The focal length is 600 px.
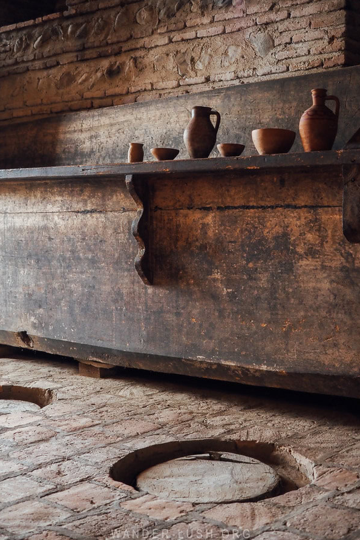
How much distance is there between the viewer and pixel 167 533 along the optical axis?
6.76 feet

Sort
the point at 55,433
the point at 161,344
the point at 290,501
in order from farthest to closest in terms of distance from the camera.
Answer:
1. the point at 161,344
2. the point at 55,433
3. the point at 290,501

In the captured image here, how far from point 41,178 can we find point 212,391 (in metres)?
1.95

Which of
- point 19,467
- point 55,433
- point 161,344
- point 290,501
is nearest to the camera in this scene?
point 290,501

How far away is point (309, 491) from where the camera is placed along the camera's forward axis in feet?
7.91

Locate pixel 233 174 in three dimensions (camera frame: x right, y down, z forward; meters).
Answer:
(0.32, -0.57, 3.56)

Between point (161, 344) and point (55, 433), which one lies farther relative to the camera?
point (161, 344)

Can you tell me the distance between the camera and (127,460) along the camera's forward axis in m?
2.84

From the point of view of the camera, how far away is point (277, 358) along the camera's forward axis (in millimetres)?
3427

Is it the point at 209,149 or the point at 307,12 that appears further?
the point at 307,12

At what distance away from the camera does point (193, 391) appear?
4034mm

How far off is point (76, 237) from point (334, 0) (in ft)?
8.57

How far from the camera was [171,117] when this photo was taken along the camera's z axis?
452 cm

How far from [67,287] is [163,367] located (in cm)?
101

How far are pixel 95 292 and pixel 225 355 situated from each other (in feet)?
3.75

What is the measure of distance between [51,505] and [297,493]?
38.3 inches

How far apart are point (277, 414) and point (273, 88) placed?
82.5 inches

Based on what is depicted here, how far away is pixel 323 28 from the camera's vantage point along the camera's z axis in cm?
453

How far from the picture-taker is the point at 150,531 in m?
2.07

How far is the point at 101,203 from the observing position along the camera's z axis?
166 inches

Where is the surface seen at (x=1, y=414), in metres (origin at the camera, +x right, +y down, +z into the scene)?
(-1.09, 0.88, 3.63)

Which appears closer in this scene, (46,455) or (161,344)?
(46,455)

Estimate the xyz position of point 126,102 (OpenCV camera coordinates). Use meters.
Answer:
(-0.50, -1.56, 5.55)
